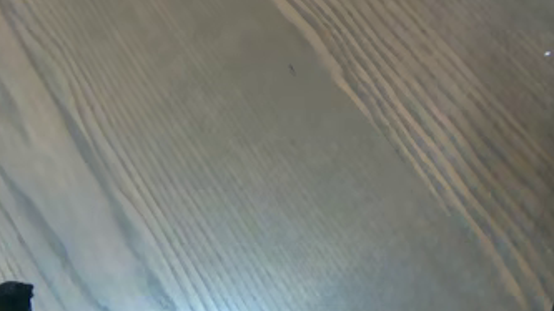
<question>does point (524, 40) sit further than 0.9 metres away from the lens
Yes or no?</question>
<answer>no</answer>
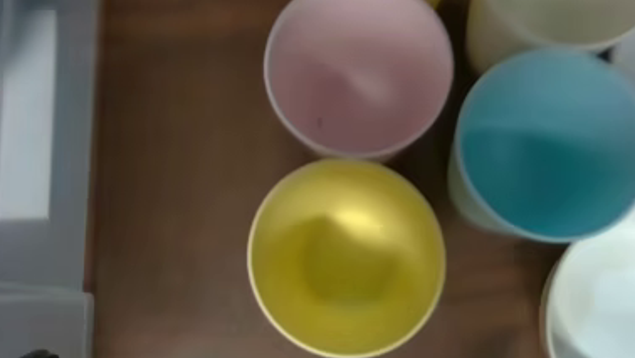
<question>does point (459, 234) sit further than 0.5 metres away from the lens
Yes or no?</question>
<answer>no</answer>
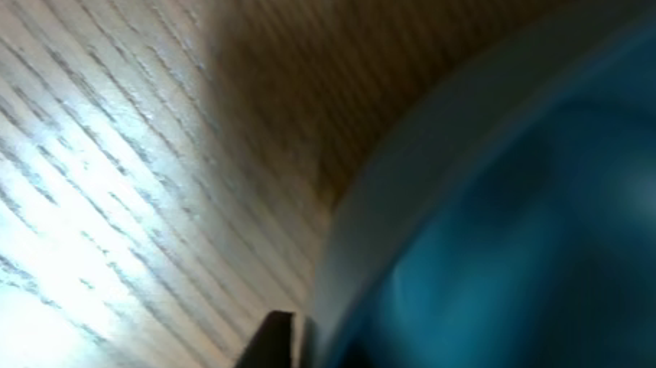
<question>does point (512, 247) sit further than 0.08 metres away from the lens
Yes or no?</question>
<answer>yes</answer>
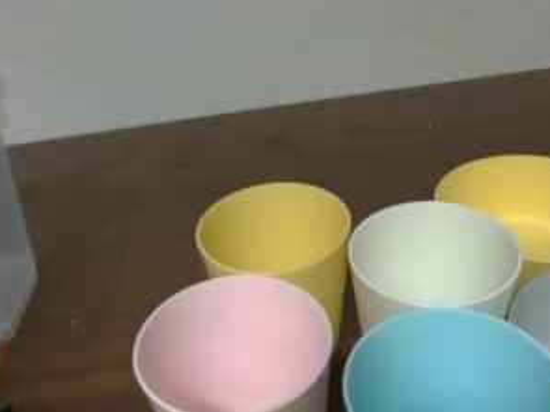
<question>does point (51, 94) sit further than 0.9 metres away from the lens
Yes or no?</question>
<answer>no</answer>
